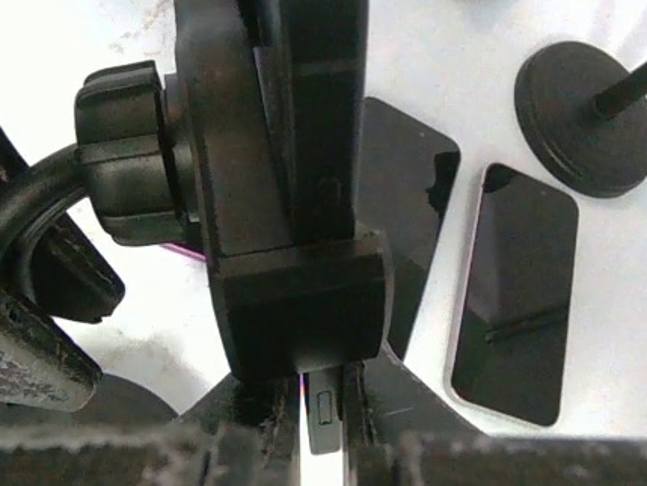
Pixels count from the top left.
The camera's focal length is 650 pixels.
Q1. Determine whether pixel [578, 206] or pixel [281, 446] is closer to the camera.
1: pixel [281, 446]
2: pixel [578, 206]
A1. 1

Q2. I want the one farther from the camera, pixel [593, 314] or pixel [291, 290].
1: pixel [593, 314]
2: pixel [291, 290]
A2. 1

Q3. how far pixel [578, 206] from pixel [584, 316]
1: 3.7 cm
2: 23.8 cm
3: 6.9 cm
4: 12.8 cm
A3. 3

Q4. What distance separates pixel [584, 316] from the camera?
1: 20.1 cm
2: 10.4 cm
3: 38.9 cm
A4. 3

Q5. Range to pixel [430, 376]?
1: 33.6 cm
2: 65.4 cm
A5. 1

